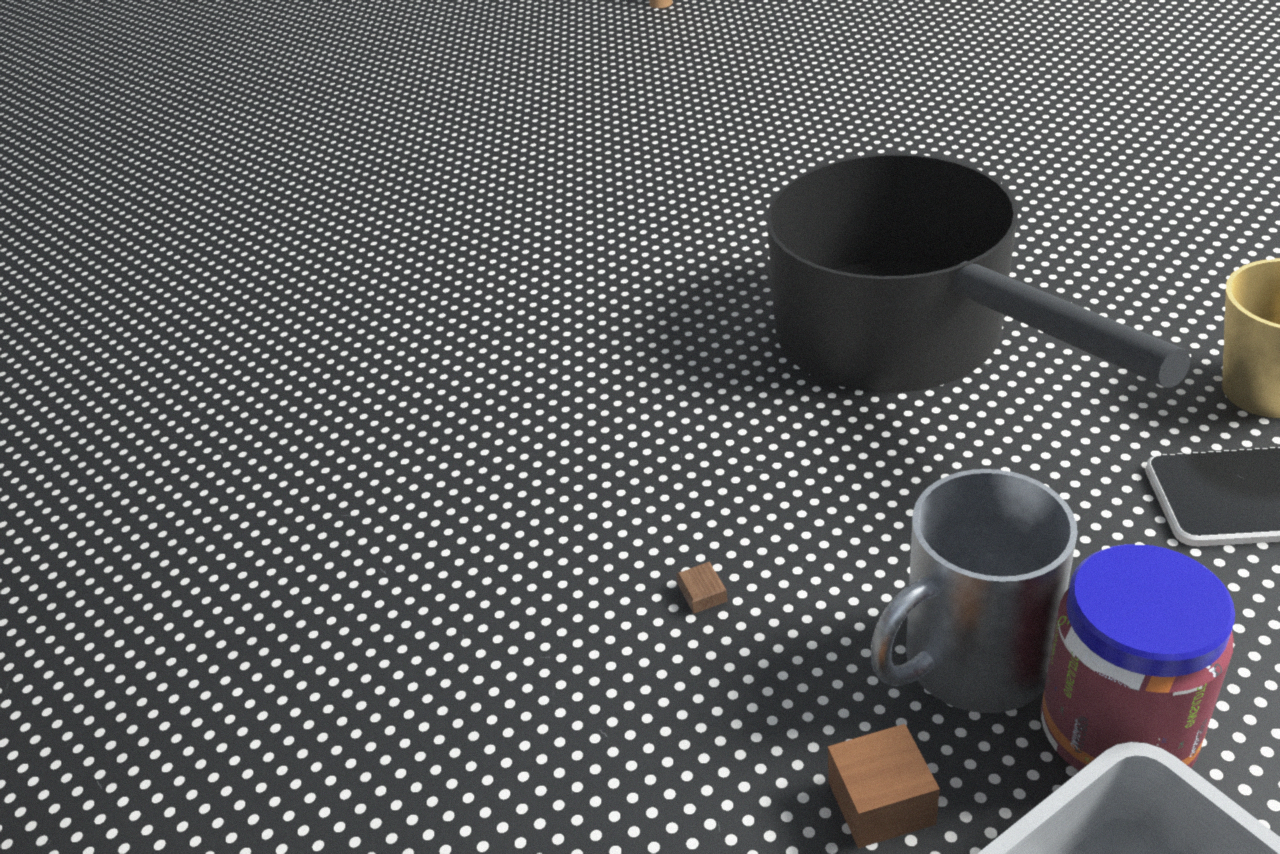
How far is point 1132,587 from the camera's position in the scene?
519mm

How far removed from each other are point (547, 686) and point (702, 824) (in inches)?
4.80

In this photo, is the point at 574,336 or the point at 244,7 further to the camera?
the point at 244,7

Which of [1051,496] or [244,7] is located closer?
[1051,496]

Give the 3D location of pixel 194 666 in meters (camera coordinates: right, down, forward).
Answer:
(-0.262, 0.141, 0.681)

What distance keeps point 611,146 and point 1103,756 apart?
791 mm

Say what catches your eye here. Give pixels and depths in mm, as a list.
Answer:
- jar [1137, 654]: 493 mm

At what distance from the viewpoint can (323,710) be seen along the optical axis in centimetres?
64.5

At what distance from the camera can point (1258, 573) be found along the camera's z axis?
2.109ft

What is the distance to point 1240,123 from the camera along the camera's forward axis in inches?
40.52

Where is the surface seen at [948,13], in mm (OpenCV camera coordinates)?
(345, -462, 1294)

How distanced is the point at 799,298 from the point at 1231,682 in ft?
1.154

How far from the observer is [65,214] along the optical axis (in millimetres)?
1161

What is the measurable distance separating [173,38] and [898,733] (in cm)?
138.8

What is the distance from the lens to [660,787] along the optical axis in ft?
1.912

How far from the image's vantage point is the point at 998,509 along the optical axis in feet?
1.967

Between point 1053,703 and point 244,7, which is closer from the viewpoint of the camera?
point 1053,703

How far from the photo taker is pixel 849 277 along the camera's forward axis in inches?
29.37
